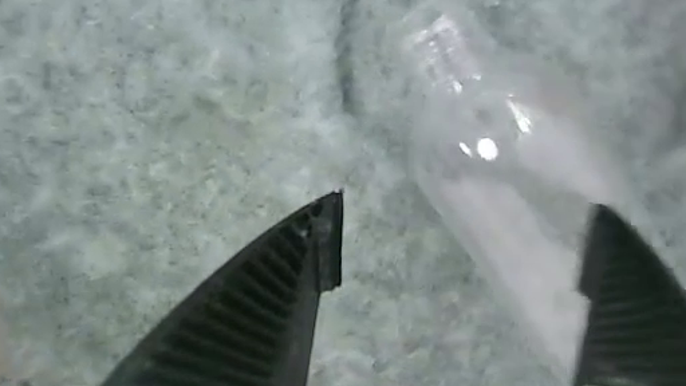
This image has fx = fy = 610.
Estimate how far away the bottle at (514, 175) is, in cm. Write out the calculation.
Actual span ~ 4.6 cm
Opposite edges: (447, 225), (585, 124)
Apparent span = sqrt((585 - 447)**2 + (225 - 124)**2) = 171 px
Depth = focal length * actual span / apparent span = 610 * 4.6 / 171 = 16.4 cm
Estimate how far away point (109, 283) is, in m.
0.176
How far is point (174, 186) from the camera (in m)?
0.163
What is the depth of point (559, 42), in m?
0.150
